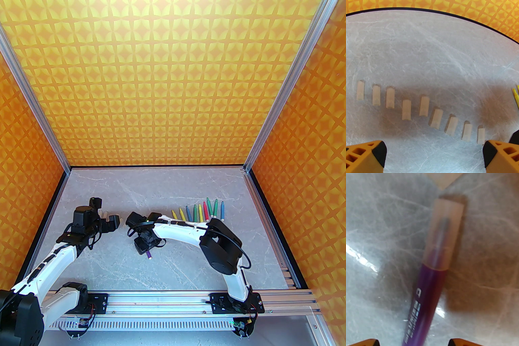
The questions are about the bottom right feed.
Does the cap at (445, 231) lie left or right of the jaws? right
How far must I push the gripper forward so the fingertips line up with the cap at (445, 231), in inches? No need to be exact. 1 in
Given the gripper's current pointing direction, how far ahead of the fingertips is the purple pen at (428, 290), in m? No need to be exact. 0.02 m
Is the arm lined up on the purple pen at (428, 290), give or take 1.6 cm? no
